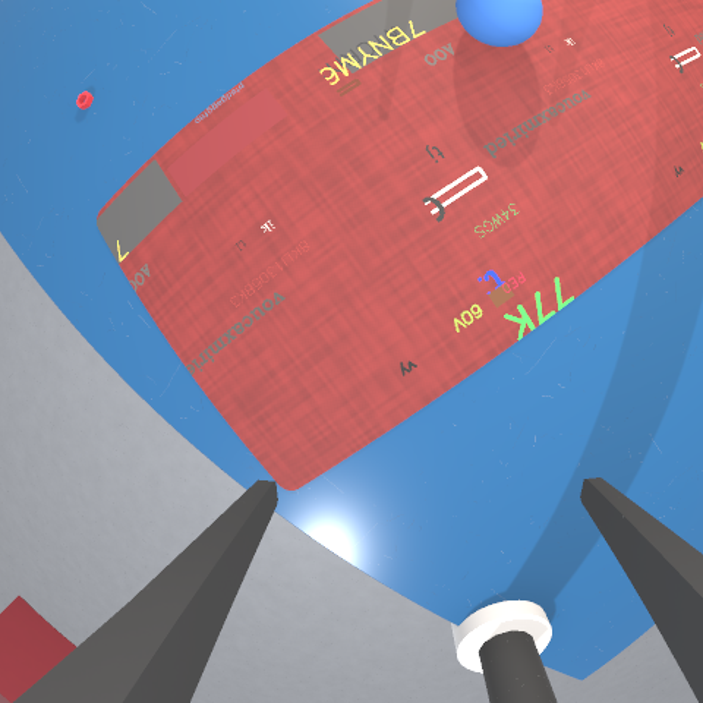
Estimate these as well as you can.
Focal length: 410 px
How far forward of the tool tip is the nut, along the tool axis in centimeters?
Still 14.4 cm.

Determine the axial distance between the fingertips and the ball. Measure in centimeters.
11.1 cm in the pointing direction.

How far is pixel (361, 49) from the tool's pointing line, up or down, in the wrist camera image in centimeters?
It's 22.1 cm up.

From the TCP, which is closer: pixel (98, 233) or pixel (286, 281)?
Pixel (286, 281) is the nearer one.

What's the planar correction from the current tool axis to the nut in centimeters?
The offset is 26.3 cm left and 22.3 cm up.

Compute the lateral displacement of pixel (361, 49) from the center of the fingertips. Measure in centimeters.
Close to 3.6 cm left.

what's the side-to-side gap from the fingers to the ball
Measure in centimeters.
Should be 5.0 cm right.

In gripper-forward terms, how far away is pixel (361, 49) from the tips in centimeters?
15.2 cm.

